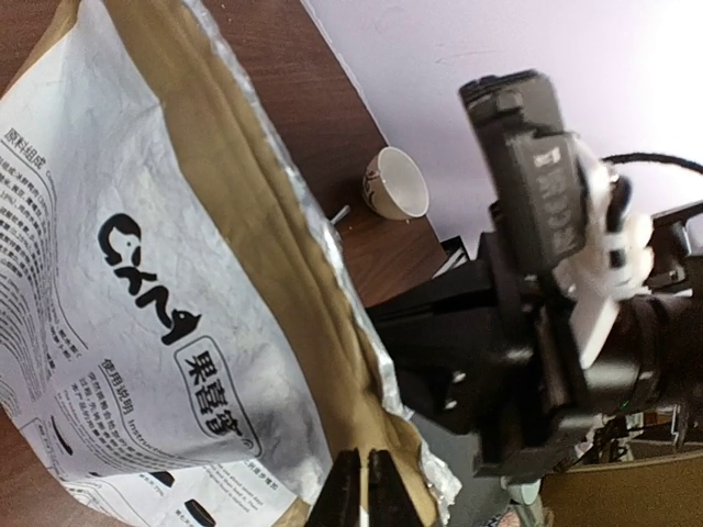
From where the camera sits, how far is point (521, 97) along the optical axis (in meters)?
0.07

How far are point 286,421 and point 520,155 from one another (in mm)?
95

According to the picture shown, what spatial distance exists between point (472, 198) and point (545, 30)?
13.83 inches

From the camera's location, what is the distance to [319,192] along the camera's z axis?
19.78 inches

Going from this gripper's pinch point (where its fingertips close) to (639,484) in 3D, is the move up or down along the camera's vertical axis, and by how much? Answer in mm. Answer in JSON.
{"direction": "down", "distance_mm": 1376}

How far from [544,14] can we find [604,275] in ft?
2.05

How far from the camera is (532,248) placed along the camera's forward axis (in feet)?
0.30

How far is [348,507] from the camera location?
0.212 feet

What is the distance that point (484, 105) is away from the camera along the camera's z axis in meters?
0.08

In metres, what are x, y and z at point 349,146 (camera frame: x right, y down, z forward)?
(-0.019, -0.210, 0.585)

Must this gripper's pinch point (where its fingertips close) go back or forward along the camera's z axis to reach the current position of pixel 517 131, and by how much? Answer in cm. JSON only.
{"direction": "back", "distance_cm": 1.9}

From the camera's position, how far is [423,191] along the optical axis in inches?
23.02

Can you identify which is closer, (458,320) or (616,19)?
(458,320)

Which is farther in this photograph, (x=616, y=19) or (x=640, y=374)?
(x=616, y=19)

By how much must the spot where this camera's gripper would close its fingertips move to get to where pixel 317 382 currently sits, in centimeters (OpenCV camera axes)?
(-1.3, -2.3, 0.7)

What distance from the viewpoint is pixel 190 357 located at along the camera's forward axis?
0.10 m

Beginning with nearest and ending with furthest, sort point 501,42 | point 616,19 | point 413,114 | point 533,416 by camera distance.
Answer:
1. point 533,416
2. point 616,19
3. point 501,42
4. point 413,114

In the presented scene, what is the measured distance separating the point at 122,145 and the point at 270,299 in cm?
6.1

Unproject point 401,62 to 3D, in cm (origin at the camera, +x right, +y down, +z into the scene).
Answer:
(7.8, -41.4, 64.0)

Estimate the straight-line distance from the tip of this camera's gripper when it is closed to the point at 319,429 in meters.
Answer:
0.02

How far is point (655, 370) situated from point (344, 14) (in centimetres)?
80.9

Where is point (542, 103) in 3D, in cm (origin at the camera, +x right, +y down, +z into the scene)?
(4.2, -4.0, 7.3)

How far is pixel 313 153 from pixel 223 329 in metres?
0.47

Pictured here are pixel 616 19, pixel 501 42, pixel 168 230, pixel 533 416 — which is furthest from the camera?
pixel 501 42

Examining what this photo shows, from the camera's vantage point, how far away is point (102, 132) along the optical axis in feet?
0.27

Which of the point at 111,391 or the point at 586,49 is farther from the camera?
the point at 586,49

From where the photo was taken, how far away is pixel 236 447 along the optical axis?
99 millimetres
